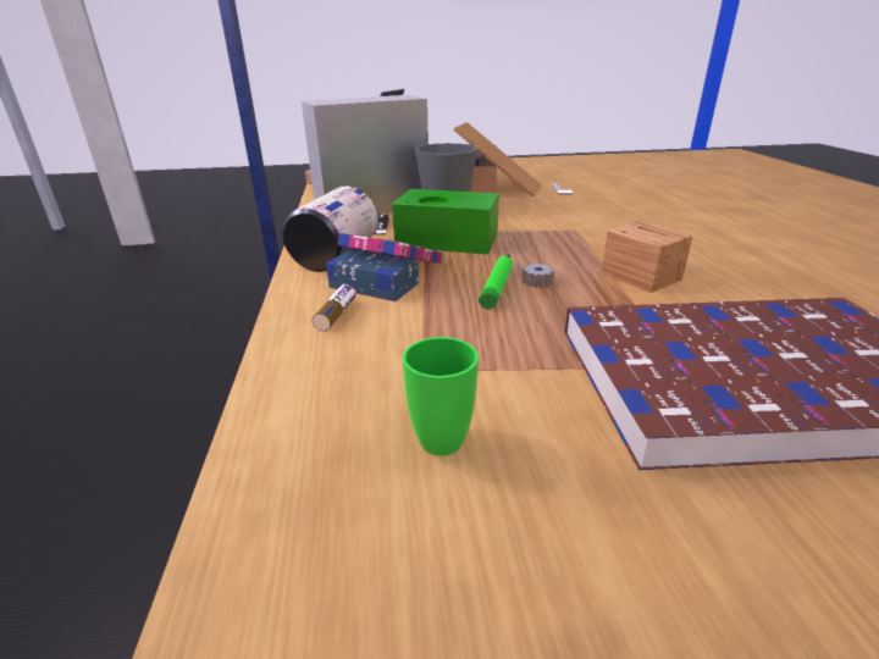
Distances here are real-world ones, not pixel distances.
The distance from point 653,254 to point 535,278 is 11.9 centimetres.
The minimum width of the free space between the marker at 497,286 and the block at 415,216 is 3.3 centimetres.
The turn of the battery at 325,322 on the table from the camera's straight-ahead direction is 13 deg.
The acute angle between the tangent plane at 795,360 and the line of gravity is 90 deg.
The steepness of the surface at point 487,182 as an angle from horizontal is 79 deg.
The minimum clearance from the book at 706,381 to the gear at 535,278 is 9.5 centimetres.
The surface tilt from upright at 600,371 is 2 deg.
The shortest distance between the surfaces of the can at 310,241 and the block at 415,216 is 2.1 centimetres.
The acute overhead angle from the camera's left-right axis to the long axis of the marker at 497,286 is 74 deg.
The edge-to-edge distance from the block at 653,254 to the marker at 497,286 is 9.9 centimetres.
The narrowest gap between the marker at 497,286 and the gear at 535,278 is 1.3 centimetres.
